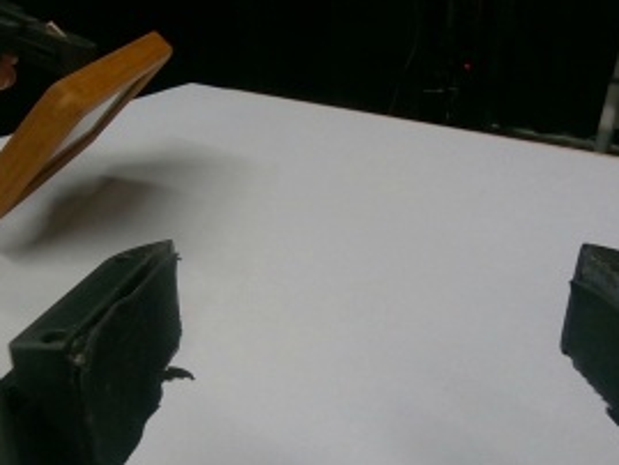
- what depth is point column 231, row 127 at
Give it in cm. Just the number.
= 57.0
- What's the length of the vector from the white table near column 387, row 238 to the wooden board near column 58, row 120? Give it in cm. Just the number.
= 21.1
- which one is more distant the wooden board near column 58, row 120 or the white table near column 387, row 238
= white table
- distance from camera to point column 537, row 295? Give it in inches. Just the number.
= 10.8
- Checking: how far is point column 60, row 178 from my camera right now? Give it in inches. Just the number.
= 18.4
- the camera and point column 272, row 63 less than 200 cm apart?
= Yes
